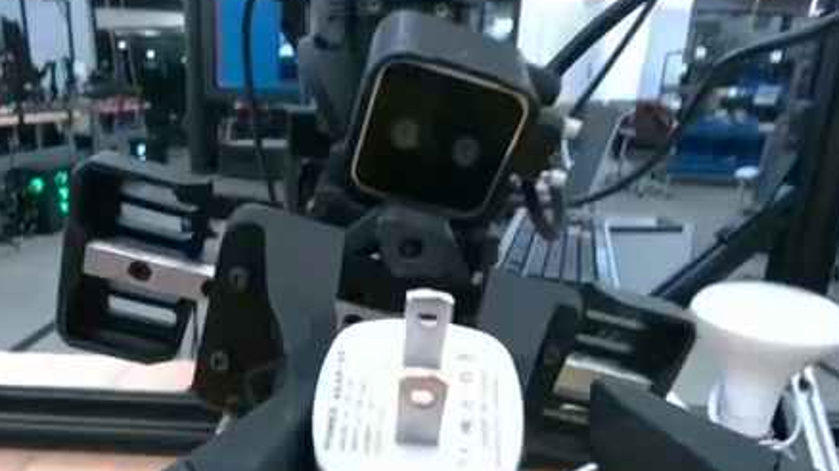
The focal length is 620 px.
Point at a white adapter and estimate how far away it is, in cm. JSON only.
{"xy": [418, 397], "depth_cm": 8.7}
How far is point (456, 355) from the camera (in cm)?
9.7
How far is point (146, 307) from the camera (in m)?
0.18
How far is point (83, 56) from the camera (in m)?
5.10
